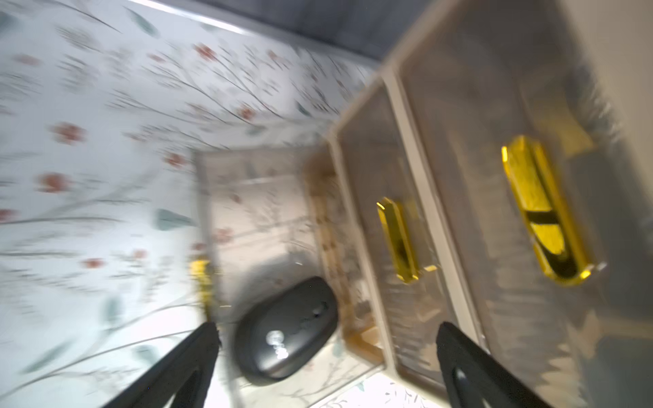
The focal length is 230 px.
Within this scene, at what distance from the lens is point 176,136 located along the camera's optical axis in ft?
0.72

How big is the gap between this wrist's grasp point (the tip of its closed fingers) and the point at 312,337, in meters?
0.13

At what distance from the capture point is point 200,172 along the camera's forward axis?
0.732ft

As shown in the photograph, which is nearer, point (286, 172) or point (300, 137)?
point (286, 172)

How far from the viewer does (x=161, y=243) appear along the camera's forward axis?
19.6 cm

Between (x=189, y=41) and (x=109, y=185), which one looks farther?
(x=189, y=41)

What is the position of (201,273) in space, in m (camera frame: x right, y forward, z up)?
(-0.112, 0.204, -0.059)

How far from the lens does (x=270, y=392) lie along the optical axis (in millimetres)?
208

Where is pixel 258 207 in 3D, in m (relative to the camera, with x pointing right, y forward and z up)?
(-0.071, 0.242, -0.004)

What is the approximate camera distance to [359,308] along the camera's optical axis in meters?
0.27

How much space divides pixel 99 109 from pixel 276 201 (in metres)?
0.17

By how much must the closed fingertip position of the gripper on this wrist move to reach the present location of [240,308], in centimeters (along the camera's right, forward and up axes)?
(-7.9, 11.7, -4.1)

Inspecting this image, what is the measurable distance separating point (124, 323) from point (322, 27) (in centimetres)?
40.8

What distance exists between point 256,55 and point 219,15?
0.212ft

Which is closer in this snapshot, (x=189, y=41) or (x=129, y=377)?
(x=129, y=377)

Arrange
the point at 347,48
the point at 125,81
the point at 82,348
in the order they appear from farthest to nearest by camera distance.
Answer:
the point at 347,48
the point at 125,81
the point at 82,348

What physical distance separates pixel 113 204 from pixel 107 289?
62 millimetres

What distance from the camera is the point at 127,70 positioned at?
0.21 m

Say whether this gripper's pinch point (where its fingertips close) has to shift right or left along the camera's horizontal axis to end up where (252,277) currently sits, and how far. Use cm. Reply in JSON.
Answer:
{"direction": "left", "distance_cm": 7.2}

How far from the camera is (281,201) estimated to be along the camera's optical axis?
255 millimetres

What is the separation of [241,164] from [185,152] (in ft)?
0.17

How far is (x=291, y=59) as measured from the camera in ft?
1.01

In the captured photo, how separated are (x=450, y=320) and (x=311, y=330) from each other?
0.381ft

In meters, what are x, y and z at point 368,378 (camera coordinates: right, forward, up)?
(0.046, 0.254, -0.181)

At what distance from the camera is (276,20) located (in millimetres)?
328

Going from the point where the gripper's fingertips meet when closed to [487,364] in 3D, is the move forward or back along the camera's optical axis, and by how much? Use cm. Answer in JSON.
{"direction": "back", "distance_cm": 2.5}

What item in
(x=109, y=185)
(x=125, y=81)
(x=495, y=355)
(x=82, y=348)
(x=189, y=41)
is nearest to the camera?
(x=495, y=355)
